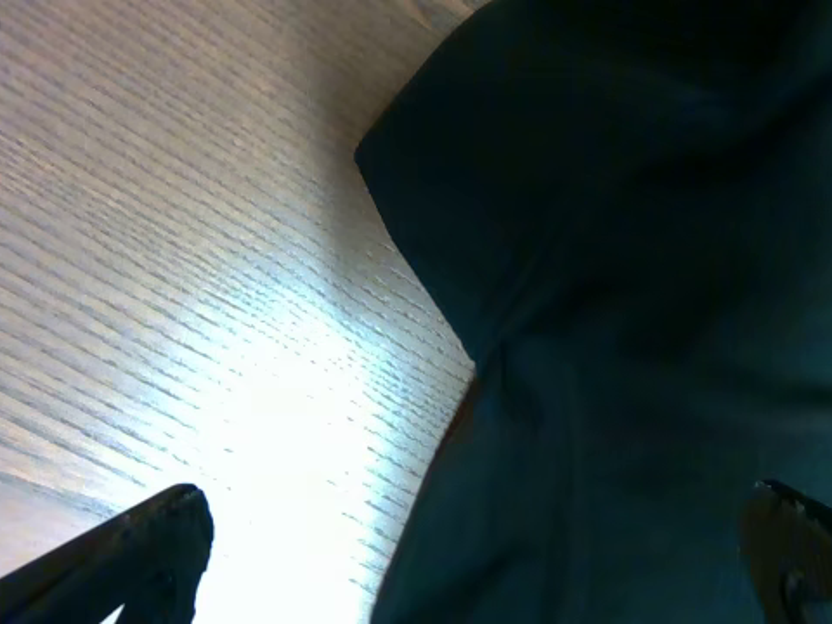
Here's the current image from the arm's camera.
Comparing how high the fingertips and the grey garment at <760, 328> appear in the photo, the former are lower.
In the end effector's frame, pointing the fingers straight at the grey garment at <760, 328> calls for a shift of 0.102 meters right and 0.022 meters down.
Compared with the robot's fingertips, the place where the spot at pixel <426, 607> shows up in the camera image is lower.
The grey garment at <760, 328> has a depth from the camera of 0.202 meters.
